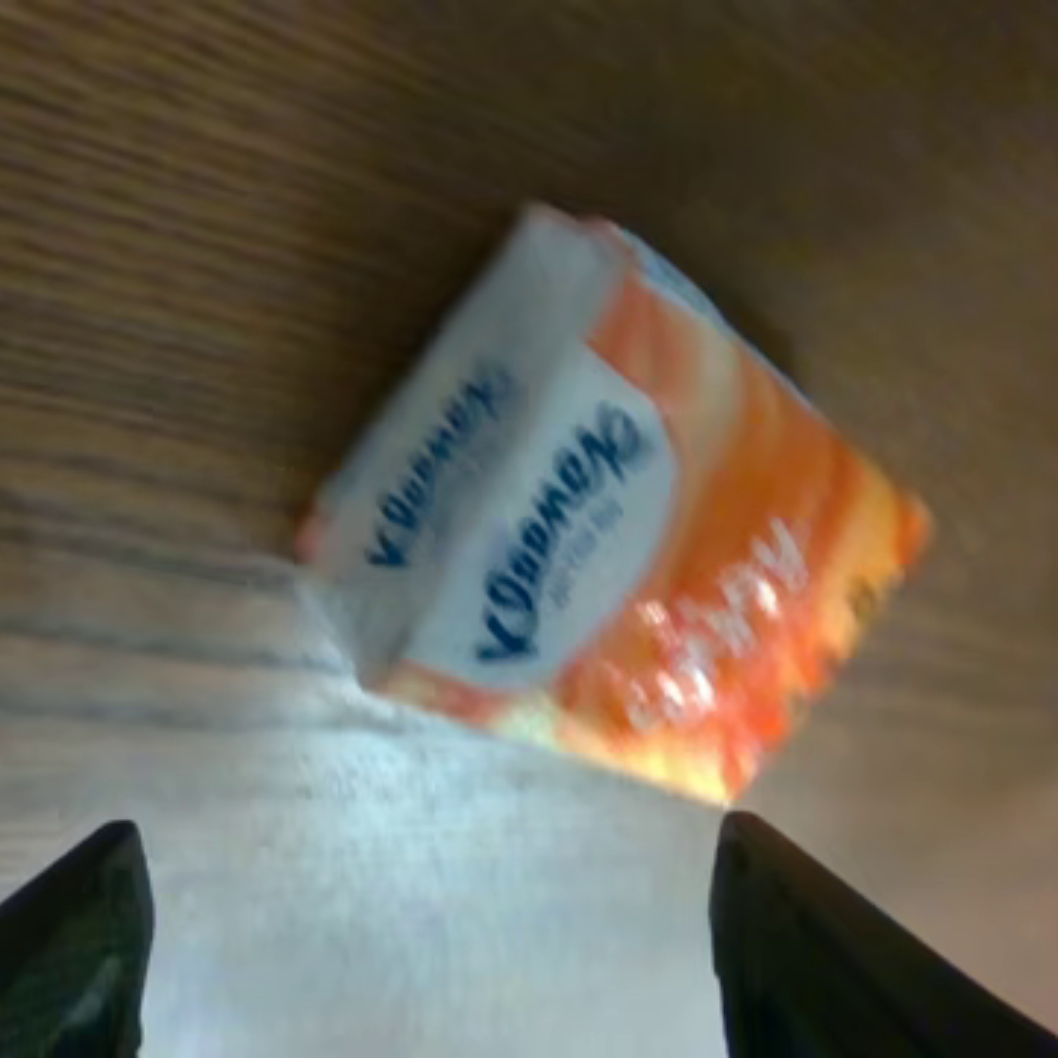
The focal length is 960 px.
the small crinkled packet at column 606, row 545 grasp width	5.2 centimeters
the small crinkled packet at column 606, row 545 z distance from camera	10.6 centimeters
